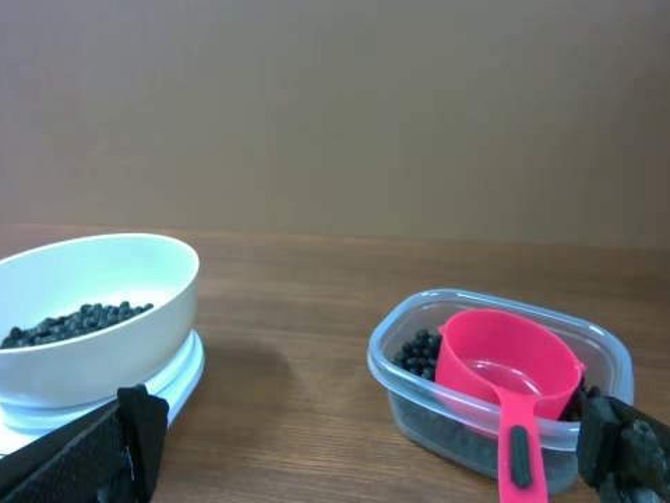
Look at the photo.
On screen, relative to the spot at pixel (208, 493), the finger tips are higher.
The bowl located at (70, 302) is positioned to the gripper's left.
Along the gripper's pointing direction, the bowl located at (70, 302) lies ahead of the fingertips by 25.5 centimeters.
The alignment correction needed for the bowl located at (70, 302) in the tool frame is 25.8 centimeters left and 12.7 centimeters down.
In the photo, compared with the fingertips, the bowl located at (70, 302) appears higher.
